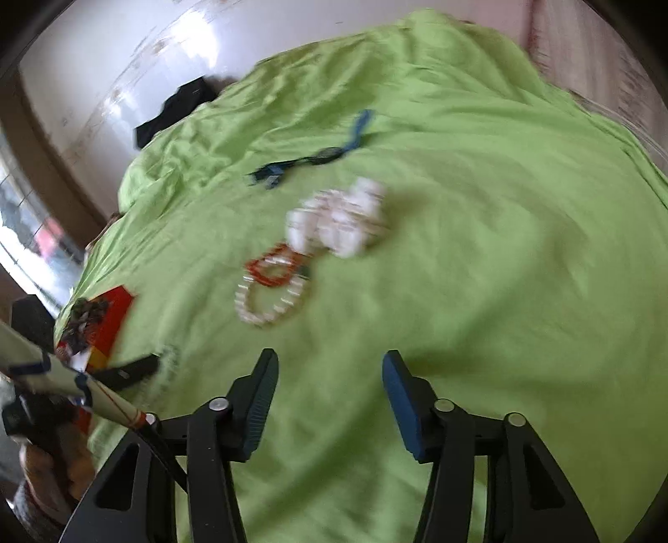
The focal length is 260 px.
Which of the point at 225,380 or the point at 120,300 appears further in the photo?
the point at 120,300

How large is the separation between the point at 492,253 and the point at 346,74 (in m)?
0.405

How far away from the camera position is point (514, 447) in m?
0.050

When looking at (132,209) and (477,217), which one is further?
(132,209)

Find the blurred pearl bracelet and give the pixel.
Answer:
[267, 309]

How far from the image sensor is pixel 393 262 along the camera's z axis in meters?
0.175

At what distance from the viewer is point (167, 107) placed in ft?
1.710

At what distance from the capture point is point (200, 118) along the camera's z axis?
0.436 m

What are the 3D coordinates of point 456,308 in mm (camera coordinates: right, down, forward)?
(72, 12, 133)

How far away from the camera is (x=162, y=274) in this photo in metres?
0.306

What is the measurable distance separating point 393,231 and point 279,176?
216mm

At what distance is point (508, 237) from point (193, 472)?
0.198 meters

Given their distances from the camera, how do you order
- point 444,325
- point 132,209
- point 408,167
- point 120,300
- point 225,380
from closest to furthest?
point 444,325 < point 225,380 < point 408,167 < point 120,300 < point 132,209

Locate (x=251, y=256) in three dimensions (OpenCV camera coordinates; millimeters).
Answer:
(-78, -31, 246)

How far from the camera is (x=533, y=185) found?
0.525ft

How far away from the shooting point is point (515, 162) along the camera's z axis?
0.185m

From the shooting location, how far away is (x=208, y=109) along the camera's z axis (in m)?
0.423

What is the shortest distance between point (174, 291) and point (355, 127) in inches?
12.37
